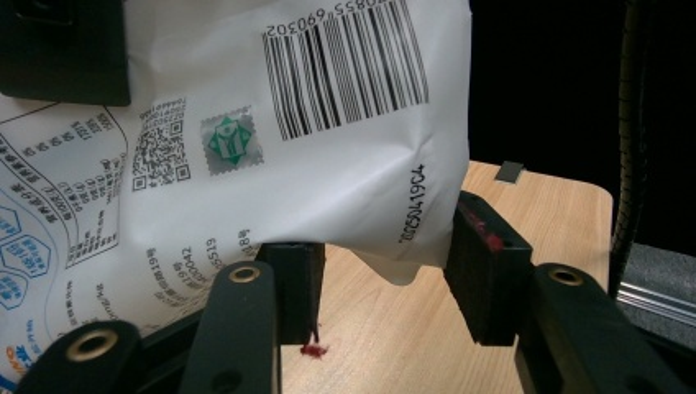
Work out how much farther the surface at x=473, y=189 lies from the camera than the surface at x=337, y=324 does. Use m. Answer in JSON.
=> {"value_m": 0.128}
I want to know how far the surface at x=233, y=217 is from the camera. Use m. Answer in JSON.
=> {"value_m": 0.076}
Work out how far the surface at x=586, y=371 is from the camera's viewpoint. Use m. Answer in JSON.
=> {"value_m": 0.047}
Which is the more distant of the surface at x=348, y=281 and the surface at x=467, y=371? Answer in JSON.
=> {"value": "surface at x=348, y=281"}
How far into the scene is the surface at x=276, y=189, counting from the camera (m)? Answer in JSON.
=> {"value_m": 0.076}
